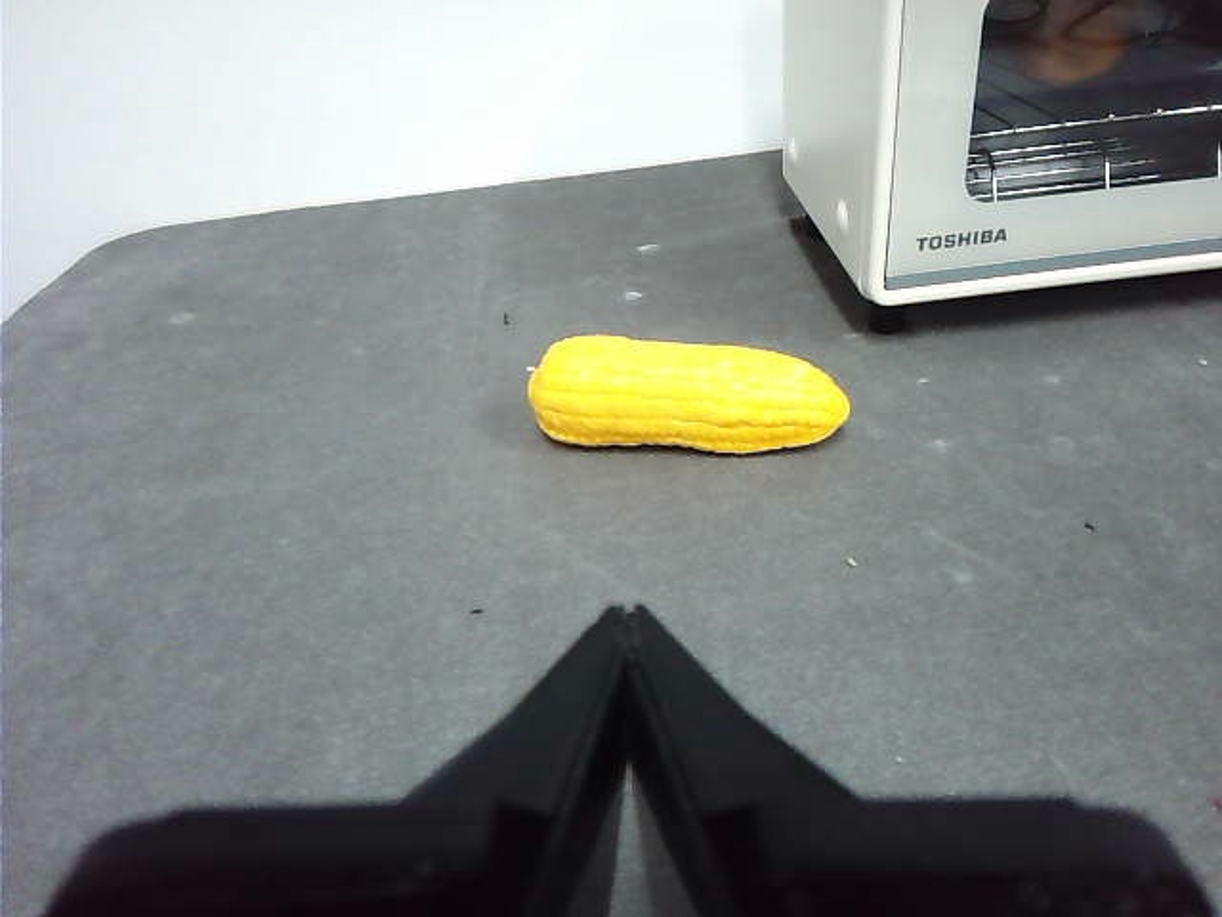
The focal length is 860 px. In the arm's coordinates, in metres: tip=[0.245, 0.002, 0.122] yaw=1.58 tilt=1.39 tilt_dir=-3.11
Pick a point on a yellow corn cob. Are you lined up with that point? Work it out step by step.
Yellow corn cob: pixel (688, 392)
Where the gripper would land if lowered vertically: below the image
Offset right in the image ≈ 0.018 m
Offset up in the image ≈ 0.228 m
Image right, in the arm's axes = (cos(yaw), sin(yaw)) = (cos(1.58), sin(1.58)) = (-0.009, 1.000)
Image up, in the arm's axes = (-sin(yaw), cos(yaw)) = (-1.000, -0.009)
Move = offset right · image right + offset up · image up = 0.018 · (-0.009, 1.000) + 0.228 · (-1.000, -0.009) = (-0.228, 0.016) m
New position = tip + move = (0.245, 0.002) + (-0.228, 0.016) = (0.017, 0.018) m
Distance to move = √((-0.228)² + 0.016²) = 0.229 m
Lined up (within 0.02 m)? 0.229 ≥ 0.02, so no
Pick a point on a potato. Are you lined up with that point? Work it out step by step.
Potato: pixel (1075, 42)
Where the gripper would land if lowered vertically: below the image
Offset right in the image ≈ 0.185 m
Offset up in the image ≈ 0.297 m
Image right, in the arm's axes = (cos(yaw), sin(yaw)) = (cos(1.58), sin(1.58)) = (-0.009, 1.000)
Image up, in the arm's axes = (-sin(yaw), cos(yaw)) = (-1.000, -0.009)
Move = offset right · image right + offset up · image up = 0.185 · (-0.009, 1.000) + 0.297 · (-1.000, -0.009) = (-0.299, 0.182) m
New position = tip + move = (0.245, 0.002) + (-0.299, 0.182) = (-0.054, 0.184) m
Distance to move = √((-0.299)² + 0.182²) = 0.350 m
Lined up (within 0.02 m)? 0.350 ≥ 0.02, so no
